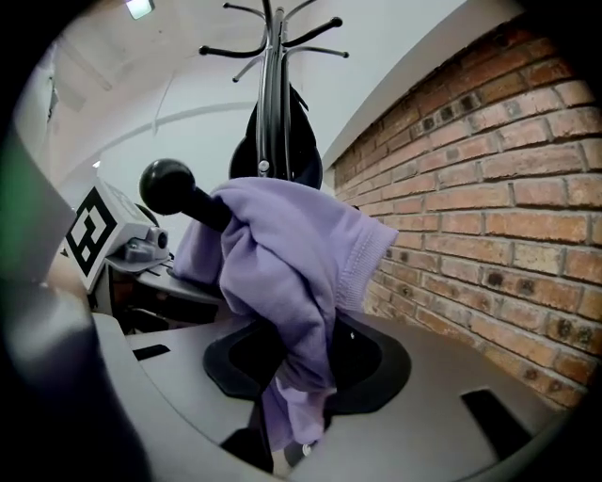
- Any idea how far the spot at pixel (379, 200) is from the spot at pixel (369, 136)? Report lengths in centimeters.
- 29.3 centimeters
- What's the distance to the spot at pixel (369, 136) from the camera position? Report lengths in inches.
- 20.3 inches
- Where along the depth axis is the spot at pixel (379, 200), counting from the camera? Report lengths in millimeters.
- 531 millimeters
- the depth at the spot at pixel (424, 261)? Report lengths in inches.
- 13.6 inches
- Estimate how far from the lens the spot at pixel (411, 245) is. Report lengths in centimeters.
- 39.4 centimeters
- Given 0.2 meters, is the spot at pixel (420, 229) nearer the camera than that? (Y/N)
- N
